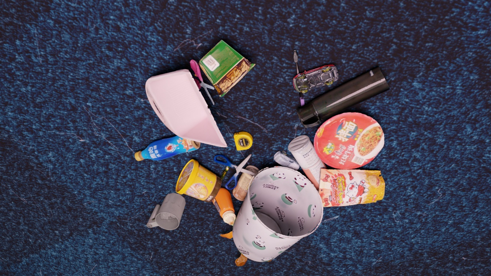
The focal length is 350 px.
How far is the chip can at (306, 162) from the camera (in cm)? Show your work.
Opposite edges: (289, 144), (319, 187)
Real size across the line of sight ≈ 16.3 cm
Size in pixels = √((319 − 289)² + (187 − 144)²) = 52 px
Distance from the camera = focal length × real size / size in pixels = 350 × 16.3 / 52 = 109.7 cm
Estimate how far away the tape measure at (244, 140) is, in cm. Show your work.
Opposite edges: (233, 138), (252, 138)
Real size across the line of sight ≈ 5.9 cm
Size in pixels = 252 − 233 = 19 px
Distance from the camera = focal length × real size / size in pixels = 350 × 5.9 / 19 = 108.7 cm
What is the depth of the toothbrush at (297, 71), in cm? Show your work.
Opposite edges: (294, 49), (302, 105)
Real size across the line of sight ≈ 15.8 cm
Size in pixels = √((302 − 294)² + (105 − 49)²) = 57 px
Distance from the camera = focal length × real size / size in pixels = 350 × 15.8 / 57 = 97.0 cm
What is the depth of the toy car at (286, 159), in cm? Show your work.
Opposite edges: (275, 153), (297, 170)
Real size across the line of sight ≈ 8.8 cm
Size in pixels = √((297 − 275)² + (170 − 153)²) = 28 px
Distance from the camera = focal length × real size / size in pixels = 350 × 8.8 / 28 = 110.0 cm
